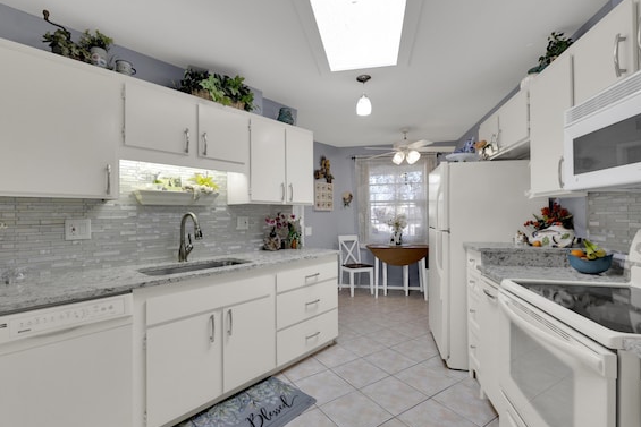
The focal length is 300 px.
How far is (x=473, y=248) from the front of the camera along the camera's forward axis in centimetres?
200

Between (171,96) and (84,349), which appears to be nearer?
(84,349)

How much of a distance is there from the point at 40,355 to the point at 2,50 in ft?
4.60

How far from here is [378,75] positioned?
2.52 m

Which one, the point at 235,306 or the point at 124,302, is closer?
the point at 124,302

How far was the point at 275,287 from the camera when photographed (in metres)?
2.21

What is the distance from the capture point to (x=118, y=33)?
6.19 ft

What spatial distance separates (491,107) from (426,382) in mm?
2896

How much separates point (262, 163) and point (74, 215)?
4.36 ft

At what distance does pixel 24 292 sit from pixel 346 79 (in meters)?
2.50

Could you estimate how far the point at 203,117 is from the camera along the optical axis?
7.09 ft

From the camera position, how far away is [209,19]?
5.89ft

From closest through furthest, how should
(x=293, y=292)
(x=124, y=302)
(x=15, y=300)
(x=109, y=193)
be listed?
(x=15, y=300) → (x=124, y=302) → (x=109, y=193) → (x=293, y=292)

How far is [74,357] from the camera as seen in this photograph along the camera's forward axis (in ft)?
4.21

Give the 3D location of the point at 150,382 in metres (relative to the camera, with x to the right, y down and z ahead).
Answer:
(-0.88, 0.88, 1.52)

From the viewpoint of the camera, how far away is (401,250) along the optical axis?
4.31 meters

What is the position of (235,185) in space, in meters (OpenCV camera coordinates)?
(-0.73, -0.24, 2.55)

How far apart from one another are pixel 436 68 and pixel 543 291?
6.25ft

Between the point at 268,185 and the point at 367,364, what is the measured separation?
1.71m

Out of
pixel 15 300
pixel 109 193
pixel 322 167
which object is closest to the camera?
pixel 15 300

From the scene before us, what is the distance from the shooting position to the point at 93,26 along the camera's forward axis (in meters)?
1.81

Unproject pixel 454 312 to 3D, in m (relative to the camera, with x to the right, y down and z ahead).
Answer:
(1.07, 0.79, 2.38)

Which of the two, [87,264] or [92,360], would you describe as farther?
[87,264]
